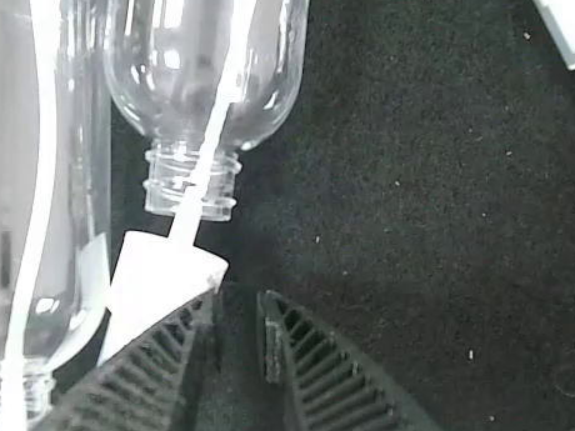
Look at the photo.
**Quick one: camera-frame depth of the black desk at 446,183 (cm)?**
13.7 centimeters, roughly.

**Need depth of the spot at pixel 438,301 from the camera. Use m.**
That's 0.135 meters.

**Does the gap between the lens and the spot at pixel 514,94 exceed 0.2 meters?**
no

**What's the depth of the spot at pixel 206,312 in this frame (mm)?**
121 millimeters, roughly.

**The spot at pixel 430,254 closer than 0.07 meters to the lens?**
no

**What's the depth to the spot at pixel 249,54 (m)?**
Estimated at 0.114 meters.

